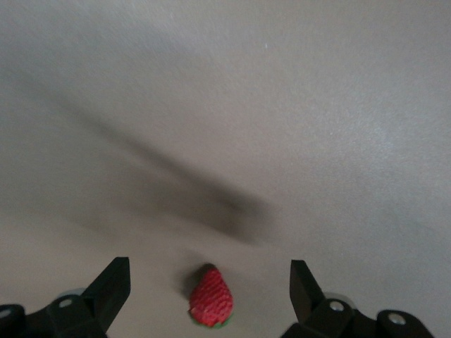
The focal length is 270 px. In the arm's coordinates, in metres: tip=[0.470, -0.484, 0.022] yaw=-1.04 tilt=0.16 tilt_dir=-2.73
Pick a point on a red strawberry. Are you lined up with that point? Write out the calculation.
Red strawberry: pixel (210, 299)
Spot straight below the gripper: (213, 251)
Offset right in the image ≈ -0.002 m
Offset up in the image ≈ -0.025 m
Image right, in the arm's axes = (cos(yaw), sin(yaw)) = (cos(-1.04), sin(-1.04)) = (0.506, -0.862)
Image up, in the arm's axes = (-sin(yaw), cos(yaw)) = (0.862, 0.506)
Move = offset right × image right + offset up × image up = -0.002 × (0.506, -0.862) + (-0.025) × (0.862, 0.506) = (-0.023, -0.011) m
Target = tip + move = (0.470, -0.484) + (-0.023, -0.011) = (0.447, -0.495) m
Length of the move = √((-0.023)² + (-0.011)²) = 0.025 m
Lined up (within 0.02 m)? 0.025 ≥ 0.02, so no
